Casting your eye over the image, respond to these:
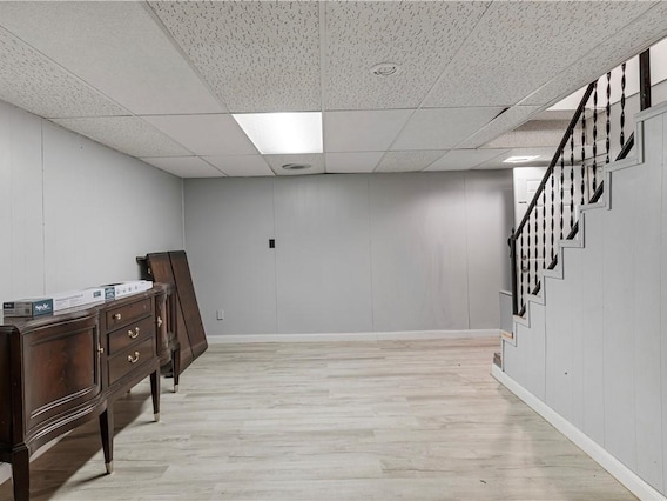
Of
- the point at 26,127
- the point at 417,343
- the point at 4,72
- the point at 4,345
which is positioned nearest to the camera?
the point at 4,345

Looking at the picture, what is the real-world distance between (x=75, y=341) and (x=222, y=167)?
2.86 meters

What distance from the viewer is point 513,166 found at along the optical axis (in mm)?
4890

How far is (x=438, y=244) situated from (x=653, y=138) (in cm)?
328

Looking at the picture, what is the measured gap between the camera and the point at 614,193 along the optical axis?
210 cm

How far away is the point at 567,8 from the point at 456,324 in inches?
164

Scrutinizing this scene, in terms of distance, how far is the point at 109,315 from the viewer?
2.12m

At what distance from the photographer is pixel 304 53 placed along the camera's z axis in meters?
1.74

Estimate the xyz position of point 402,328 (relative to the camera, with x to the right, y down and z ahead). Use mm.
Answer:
(937, 1072, 5069)

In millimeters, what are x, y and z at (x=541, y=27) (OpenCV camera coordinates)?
(899, -962, 1617)

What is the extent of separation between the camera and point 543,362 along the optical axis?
9.39 ft

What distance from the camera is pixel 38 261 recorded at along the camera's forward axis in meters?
2.38

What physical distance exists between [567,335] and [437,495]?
54.8 inches

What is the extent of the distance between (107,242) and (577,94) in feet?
14.6

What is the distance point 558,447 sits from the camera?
7.88ft

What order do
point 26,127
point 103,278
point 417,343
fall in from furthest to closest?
point 417,343 → point 103,278 → point 26,127

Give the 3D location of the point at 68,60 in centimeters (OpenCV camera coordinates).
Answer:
(-128, -91, 172)

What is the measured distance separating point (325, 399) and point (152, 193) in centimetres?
290

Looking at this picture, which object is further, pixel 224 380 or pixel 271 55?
pixel 224 380

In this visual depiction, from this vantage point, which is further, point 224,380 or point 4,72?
point 224,380

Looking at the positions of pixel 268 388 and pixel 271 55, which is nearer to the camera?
pixel 271 55

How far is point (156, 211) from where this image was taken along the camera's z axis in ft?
13.7

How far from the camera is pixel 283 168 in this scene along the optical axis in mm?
4523
